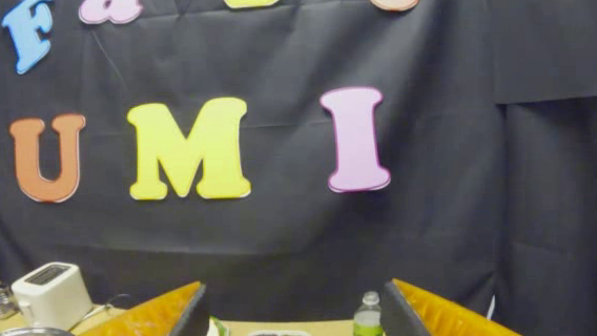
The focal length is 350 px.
Prompt: The bottle seen at (366, 327) or point (328, 334), farther from camera?
Response: Point (328, 334)

Prompt: Given 200 cm, is point (310, 163) nearer the camera than that? Answer yes or no.
Response: Yes

Prompt: Which sits in front relative to the camera, point (332, 308) or point (559, 32)?
Response: Point (559, 32)

